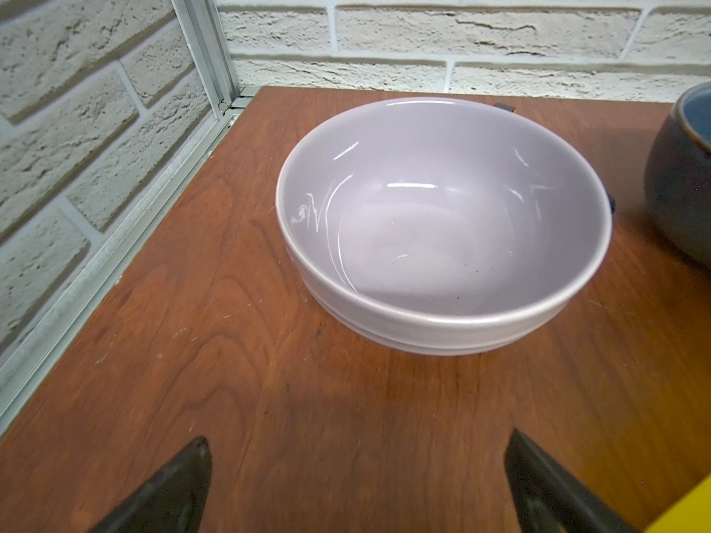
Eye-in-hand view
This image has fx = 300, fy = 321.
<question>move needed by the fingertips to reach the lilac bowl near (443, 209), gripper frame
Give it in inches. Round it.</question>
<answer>2 right, 1 up and 6 forward</answer>
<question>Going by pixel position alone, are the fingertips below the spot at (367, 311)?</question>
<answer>yes</answer>
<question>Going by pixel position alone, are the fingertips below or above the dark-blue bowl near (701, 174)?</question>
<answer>below</answer>
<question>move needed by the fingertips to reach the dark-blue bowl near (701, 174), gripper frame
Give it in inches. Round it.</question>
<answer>7 right, 2 up and 4 forward</answer>
